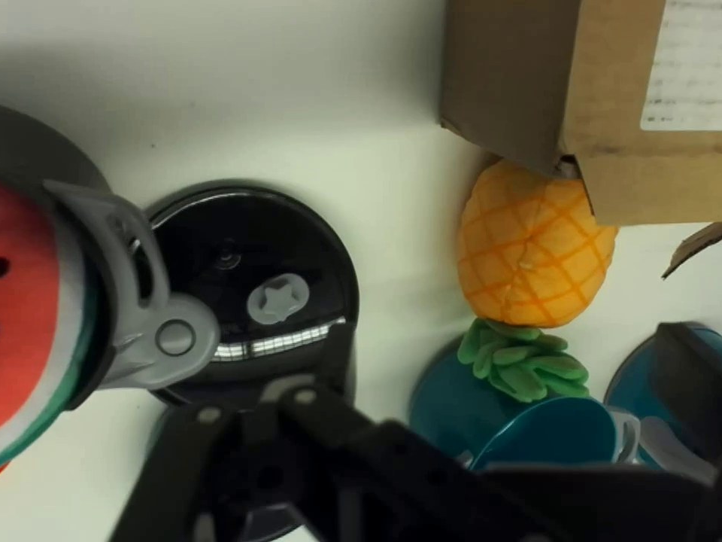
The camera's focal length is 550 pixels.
Question: I need to know which of the spot at pixel x=522, y=267 and the spot at pixel x=65, y=521 is farther from the camera.
Answer: spot at pixel x=65, y=521

Question: i need the depth for the spot at pixel x=672, y=441
In millimeters, please.
Answer: 383

Question: Checking: how far is the spot at pixel x=611, y=348 from my camera right now, in millimeters?
Answer: 417

Question: how much farther is the spot at pixel x=573, y=460 compared to the spot at pixel x=314, y=102
In millimeters, please.
Answer: 74

Question: How far do you reckon the spot at pixel x=672, y=441 is from the spot at pixel x=573, y=460, in millimeters?
Answer: 99

Question: Please determine how far apart the spot at pixel x=611, y=348 and the spot at pixel x=16, y=516 are. In millimeters, please.
Answer: 402

Question: Let me know whether the spot at pixel x=16, y=516 is farther from the camera than 600 mm.
Answer: nope

